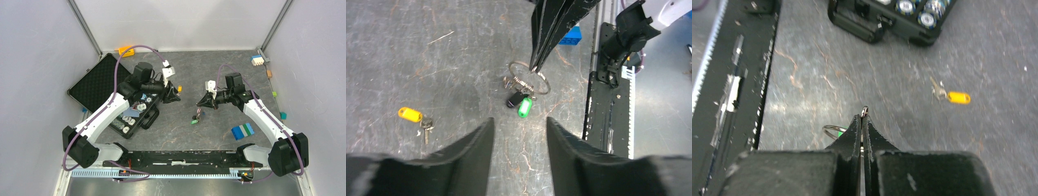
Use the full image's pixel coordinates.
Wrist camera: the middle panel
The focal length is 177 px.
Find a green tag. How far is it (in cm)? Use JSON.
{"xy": [525, 108], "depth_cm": 38.9}
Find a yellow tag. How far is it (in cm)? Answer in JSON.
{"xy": [409, 114], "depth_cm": 35.7}
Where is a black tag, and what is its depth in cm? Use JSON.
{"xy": [513, 99], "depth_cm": 39.8}
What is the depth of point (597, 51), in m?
0.496
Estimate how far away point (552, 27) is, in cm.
19.6
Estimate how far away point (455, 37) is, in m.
0.433
